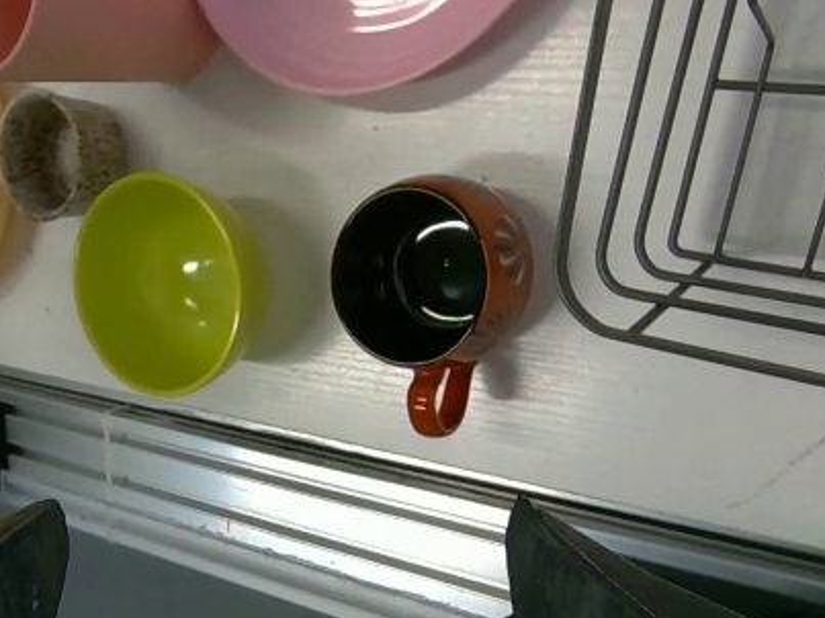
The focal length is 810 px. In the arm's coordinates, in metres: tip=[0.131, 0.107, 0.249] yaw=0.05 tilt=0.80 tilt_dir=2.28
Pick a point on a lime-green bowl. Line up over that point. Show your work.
Lime-green bowl: pixel (168, 260)
Where the gripper would land: (611, 335)
Offset right in the image ≈ -0.233 m
Offset up in the image ≈ 0.024 m
Image right, in the arm's axes = (cos(yaw), sin(yaw)) = (cos(0.05), sin(0.05)) = (0.999, 0.050)
Image up, in the arm's axes = (-sin(yaw), cos(yaw)) = (-0.050, 0.999)
Move = offset right × image right + offset up × image up = -0.233 × (0.999, 0.050) + 0.024 × (-0.050, 0.999) = (-0.234, 0.012) m
New position = tip + move = (0.131, 0.107) + (-0.234, 0.012) = (-0.103, 0.119) m
Length of the move = √((-0.234)² + 0.012²) = 0.234 m
Already lined up (within 0.02 m)? 0.234 ≥ 0.02, so no
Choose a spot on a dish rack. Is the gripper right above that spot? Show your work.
Dish rack: pixel (752, 226)
Where the gripper would land: (611, 335)
Offset right in the image ≈ 0.048 m
Offset up in the image ≈ 0.047 m
Image right, in the arm's axes = (cos(yaw), sin(yaw)) = (cos(0.05), sin(0.05)) = (0.999, 0.050)
Image up, in the arm's axes = (-sin(yaw), cos(yaw)) = (-0.050, 0.999)
Move = offset right × image right + offset up × image up = 0.048 × (0.999, 0.050) + 0.047 × (-0.050, 0.999) = (0.046, 0.049) m
New position = tip + move = (0.131, 0.107) + (0.046, 0.049) = (0.177, 0.156) m
Length of the move = √(0.046² + 0.049²) = 0.067 m
Lined up (within 0.02 m)? 0.067 ≥ 0.02, so no
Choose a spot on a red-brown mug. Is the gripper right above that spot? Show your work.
Red-brown mug: pixel (432, 267)
Where the gripper would land: (611, 335)
Offset right in the image ≈ -0.075 m
Offset up in the image ≈ 0.027 m
Image right, in the arm's axes = (cos(yaw), sin(yaw)) = (cos(0.05), sin(0.05)) = (0.999, 0.050)
Image up, in the arm's axes = (-sin(yaw), cos(yaw)) = (-0.050, 0.999)
Move = offset right × image right + offset up × image up = -0.075 × (0.999, 0.050) + 0.027 × (-0.050, 0.999) = (-0.076, 0.023) m
New position = tip + move = (0.131, 0.107) + (-0.076, 0.023) = (0.055, 0.130) m
Length of the move = √((-0.076)² + 0.023²) = 0.079 m
Lined up (within 0.02 m)? 0.079 ≥ 0.02, so no
